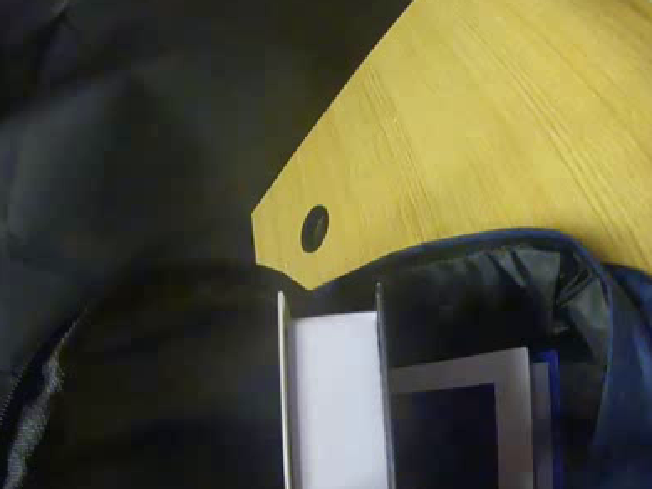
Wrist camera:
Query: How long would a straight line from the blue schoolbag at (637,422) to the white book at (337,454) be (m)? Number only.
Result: 0.149
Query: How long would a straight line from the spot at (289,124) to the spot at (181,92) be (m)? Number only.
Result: 0.141
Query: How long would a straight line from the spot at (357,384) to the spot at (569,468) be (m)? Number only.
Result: 0.146
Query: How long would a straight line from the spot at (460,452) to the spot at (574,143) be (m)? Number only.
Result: 0.221
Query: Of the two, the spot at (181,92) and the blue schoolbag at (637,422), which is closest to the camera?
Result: blue schoolbag at (637,422)
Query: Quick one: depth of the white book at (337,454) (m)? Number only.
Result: 0.142
